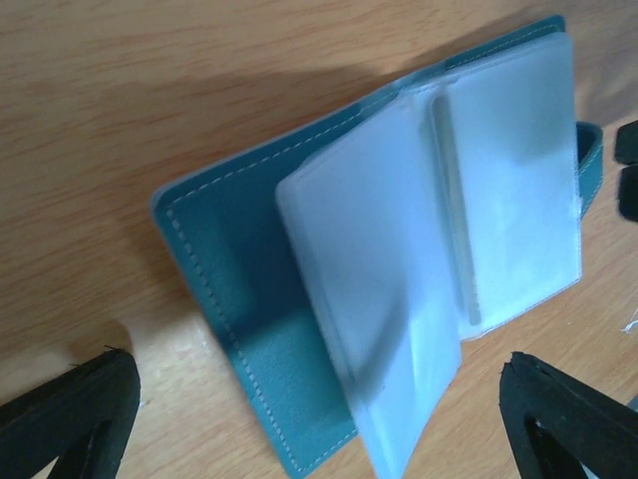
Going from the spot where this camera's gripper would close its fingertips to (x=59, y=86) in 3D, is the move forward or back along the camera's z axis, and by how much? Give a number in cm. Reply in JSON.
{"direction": "back", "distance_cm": 1.9}

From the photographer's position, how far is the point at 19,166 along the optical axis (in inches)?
3.01

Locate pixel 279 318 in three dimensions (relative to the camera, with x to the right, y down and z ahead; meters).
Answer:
(-0.009, 0.022, 0.102)

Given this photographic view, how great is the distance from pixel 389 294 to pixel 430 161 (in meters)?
0.046

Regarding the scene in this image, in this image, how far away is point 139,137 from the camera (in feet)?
0.281

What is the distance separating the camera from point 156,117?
8.7 cm

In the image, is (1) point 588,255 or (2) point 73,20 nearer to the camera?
(2) point 73,20

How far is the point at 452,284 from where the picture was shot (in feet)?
0.439

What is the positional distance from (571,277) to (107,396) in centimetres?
16.6

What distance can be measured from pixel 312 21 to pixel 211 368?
9.6cm

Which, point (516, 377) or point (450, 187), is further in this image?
point (450, 187)

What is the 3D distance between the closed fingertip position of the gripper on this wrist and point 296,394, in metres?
0.023

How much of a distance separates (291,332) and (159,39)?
0.077 meters

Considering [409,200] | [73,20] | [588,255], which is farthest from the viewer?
[588,255]

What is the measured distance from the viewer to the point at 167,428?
0.105 m

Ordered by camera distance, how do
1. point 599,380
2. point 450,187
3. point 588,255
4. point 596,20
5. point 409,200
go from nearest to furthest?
point 409,200 → point 450,187 → point 596,20 → point 588,255 → point 599,380

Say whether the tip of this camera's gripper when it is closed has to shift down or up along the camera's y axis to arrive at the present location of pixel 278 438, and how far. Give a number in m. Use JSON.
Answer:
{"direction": "down", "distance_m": 0.026}

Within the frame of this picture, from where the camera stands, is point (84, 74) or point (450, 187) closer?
point (84, 74)

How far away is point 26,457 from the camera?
0.061 metres

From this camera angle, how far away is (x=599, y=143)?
14.8cm

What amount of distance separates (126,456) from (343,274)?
0.077 m

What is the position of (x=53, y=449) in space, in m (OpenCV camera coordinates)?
(-0.045, 0.036, 0.066)

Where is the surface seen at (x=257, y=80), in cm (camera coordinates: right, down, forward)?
(-1.4, -3.8, 9.6)

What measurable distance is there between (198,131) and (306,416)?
87 mm

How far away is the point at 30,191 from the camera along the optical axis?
7.8cm

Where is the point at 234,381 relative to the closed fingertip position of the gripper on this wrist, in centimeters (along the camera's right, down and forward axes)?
(-2.4, 0.8, 1.7)

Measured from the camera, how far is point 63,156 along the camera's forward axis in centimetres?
8.0
